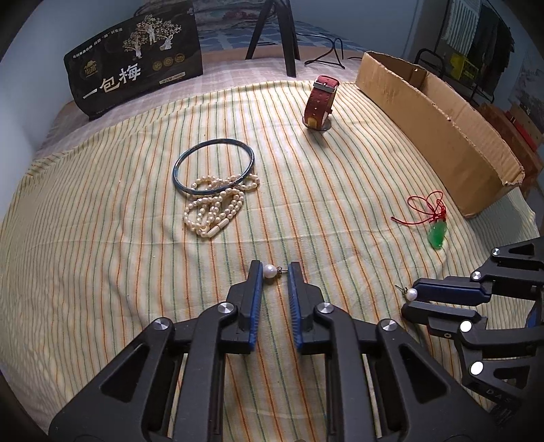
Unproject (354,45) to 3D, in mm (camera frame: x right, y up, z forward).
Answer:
(327, 682, 588)

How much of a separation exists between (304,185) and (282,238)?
0.154 ft

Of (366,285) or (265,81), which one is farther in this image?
(265,81)

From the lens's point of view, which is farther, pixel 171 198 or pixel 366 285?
pixel 171 198

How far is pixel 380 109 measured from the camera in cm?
23.3

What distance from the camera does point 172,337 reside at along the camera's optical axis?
0.06 meters

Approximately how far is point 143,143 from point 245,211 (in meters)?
0.14

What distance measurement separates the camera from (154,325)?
0.06m

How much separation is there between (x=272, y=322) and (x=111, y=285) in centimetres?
11.4

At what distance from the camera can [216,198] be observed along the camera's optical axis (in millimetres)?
146

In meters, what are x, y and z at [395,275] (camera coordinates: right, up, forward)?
(0.085, -0.042, 0.123)

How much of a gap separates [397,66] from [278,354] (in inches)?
16.18

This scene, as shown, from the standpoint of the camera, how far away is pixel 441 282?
0.322ft

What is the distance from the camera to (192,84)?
0.867 ft

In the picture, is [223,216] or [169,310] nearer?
[169,310]

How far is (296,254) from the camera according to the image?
0.13m

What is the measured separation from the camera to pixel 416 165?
0.18 m

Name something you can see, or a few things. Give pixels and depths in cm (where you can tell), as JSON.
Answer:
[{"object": "red watch", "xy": [321, 102], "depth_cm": 16.4}, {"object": "black printed bag", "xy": [136, 65], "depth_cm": 21.8}, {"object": "striped cloth", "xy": [102, 272], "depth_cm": 11.3}, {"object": "blue bangle", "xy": [213, 167]}, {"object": "cable", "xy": [334, 50]}, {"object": "pearl necklace", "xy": [218, 207]}]
